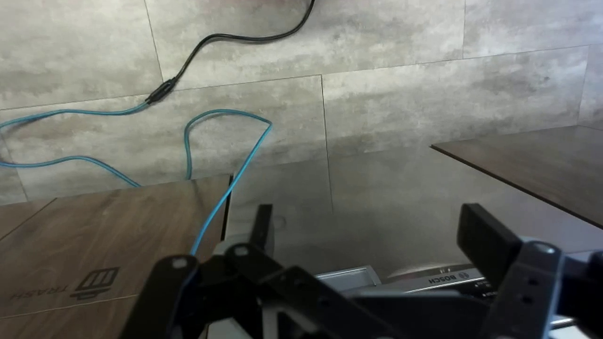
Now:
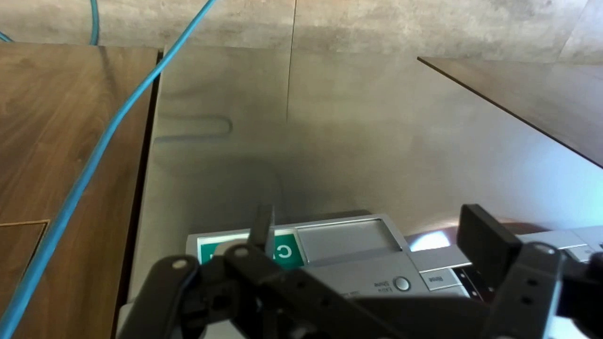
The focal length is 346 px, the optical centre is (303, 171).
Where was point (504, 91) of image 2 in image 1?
[506, 161]
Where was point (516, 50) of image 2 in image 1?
[530, 120]
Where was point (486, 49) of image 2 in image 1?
[499, 125]
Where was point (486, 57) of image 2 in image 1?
[502, 132]
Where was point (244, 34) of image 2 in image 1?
[290, 152]
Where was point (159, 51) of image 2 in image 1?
[231, 175]
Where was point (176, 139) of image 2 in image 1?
[240, 234]
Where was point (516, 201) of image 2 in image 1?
hidden
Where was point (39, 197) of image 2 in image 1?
hidden
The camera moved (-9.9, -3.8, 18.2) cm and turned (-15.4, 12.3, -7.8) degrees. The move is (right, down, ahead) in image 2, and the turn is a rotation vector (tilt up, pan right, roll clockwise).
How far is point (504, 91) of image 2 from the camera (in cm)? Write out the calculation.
In image 1: (506, 161)
Lens distortion: small
Without the rotation = (506, 161) rotated by (15.4, -12.3, 7.8) degrees = (426, 92)
Parallax in x = 426 - 504 = -78 px
Pixels from centre = 426 - 303 = 123 px
Depth = (focal length * move right - pixels from centre * move ahead) / parallax = (346 * (-9.9) - 123 * 18.2) / (-78) = (-3425.4 - 2238.6) / (-78) = -5664 / (-78) = 72.6 cm
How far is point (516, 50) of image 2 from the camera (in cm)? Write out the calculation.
In image 1: (530, 120)
Lens distortion: small
Without the rotation = (530, 120) rotated by (15.4, -12.3, 7.8) degrees = (456, 56)
Parallax in x = 456 - 516 = -60 px
Pixels from centre = 456 - 303 = 153 px
Depth = (focal length * move right - pixels from centre * move ahead) / parallax = (346 * (-9.9) - 153 * 18.2) / (-60) = (-3425.4 - 2784.6) / (-60) = -6210 / (-60) = 103.5 cm
